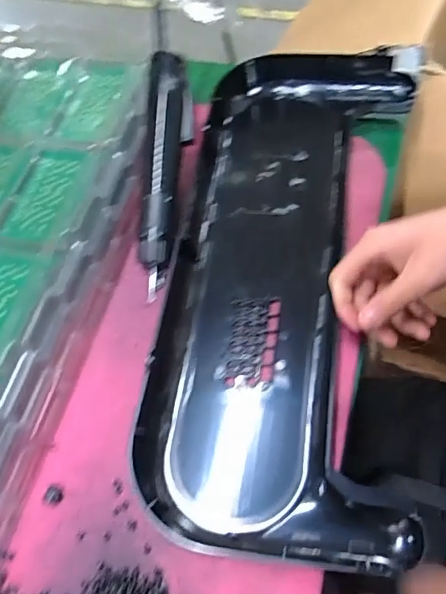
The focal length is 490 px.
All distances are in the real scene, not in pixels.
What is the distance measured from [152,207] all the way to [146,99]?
10.9 centimetres

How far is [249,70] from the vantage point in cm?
54.2

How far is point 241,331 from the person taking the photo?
1.397ft

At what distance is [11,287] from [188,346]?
149 millimetres

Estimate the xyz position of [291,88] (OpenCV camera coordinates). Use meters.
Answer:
(0.077, -0.227, 0.554)

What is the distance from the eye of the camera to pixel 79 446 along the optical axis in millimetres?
393

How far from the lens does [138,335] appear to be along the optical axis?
444mm

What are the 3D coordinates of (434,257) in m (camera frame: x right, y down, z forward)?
(0.153, -0.028, 0.345)

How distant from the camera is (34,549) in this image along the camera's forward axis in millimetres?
358

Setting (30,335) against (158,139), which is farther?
(158,139)

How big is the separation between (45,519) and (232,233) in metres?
0.288

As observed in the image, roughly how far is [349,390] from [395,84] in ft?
1.135

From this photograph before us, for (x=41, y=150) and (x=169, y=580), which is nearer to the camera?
(x=169, y=580)

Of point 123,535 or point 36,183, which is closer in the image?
point 123,535

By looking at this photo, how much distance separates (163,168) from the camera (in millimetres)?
465

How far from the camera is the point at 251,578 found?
1.090 feet

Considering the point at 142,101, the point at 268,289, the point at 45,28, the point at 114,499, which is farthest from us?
the point at 45,28

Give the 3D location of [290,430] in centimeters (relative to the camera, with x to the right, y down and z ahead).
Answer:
(5.3, 10.5, 37.4)

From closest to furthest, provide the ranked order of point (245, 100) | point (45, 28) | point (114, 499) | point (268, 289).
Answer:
point (114, 499) → point (268, 289) → point (245, 100) → point (45, 28)

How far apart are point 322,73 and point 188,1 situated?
156 mm

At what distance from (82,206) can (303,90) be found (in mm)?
281

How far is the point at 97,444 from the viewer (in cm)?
39.2

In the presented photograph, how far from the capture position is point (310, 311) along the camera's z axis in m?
0.423
